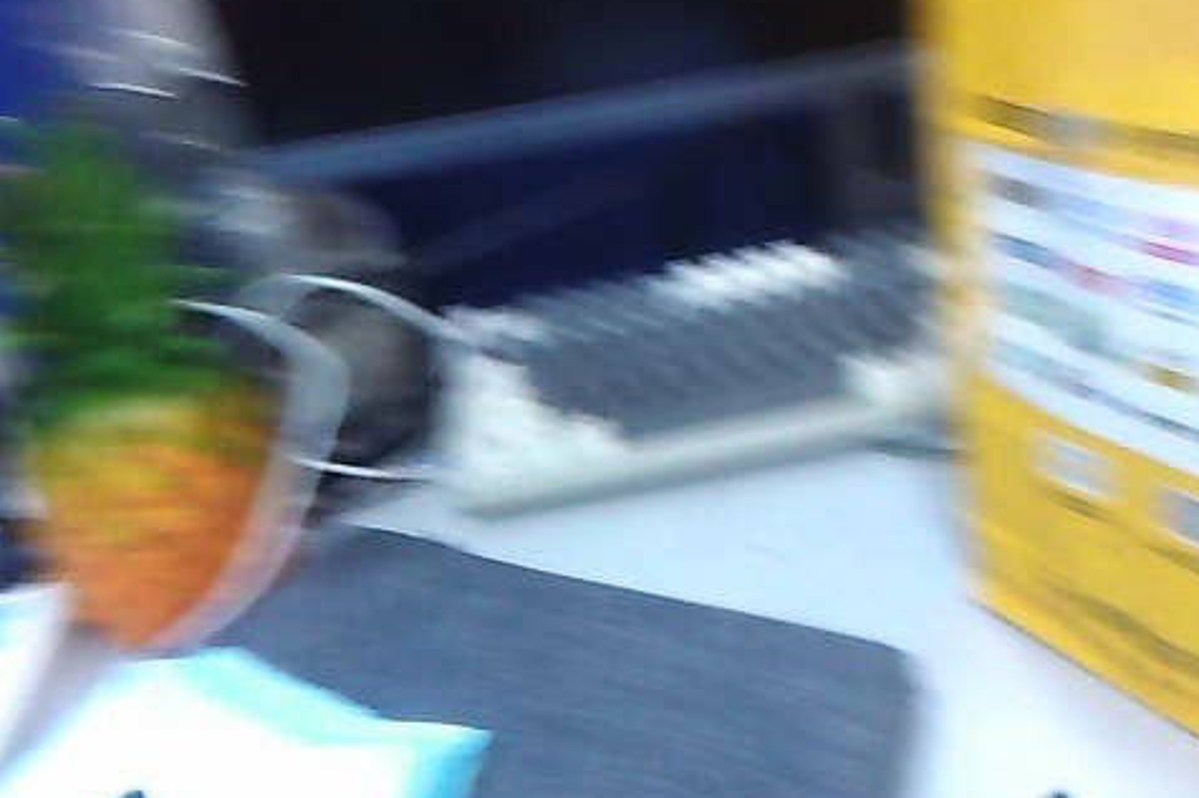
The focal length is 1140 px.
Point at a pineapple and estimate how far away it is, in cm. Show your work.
Position in the image: (142, 428)
Endpoints: (91, 124), (176, 622)
Apparent span = sqrt((176 - 91)^2 + (622 - 124)^2) = 505 px
Physical span: about 19.7 cm
Distance = focal length * physical span / apparent span = 1140 * 19.7 / 505 = 44.5 cm
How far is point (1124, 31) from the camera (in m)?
0.292
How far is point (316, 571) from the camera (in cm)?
48.4
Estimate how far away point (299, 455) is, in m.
0.503
